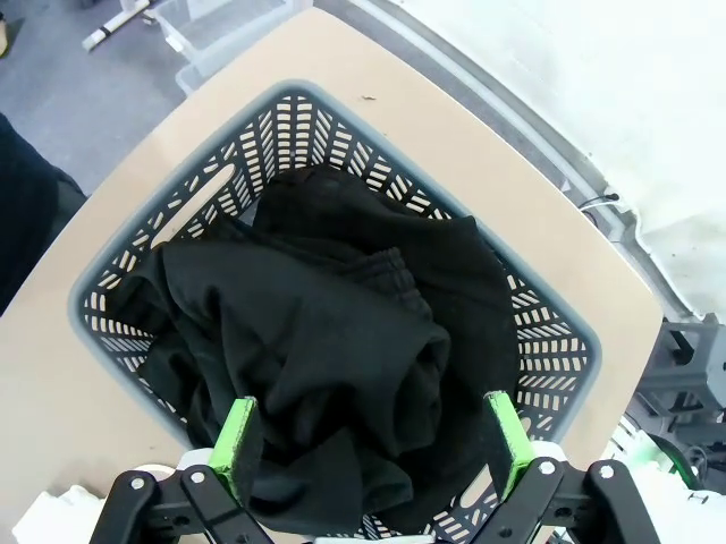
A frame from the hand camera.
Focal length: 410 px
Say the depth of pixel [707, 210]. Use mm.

The camera is 1094 millimetres from pixel [707, 210].

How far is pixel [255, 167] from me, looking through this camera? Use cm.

Depth: 30.8 centimetres.

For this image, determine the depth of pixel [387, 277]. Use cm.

Depth: 24.3 centimetres.

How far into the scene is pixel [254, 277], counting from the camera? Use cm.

Roughly 19.2 centimetres from the viewpoint.

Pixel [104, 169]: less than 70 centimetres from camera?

no

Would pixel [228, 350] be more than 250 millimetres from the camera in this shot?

no

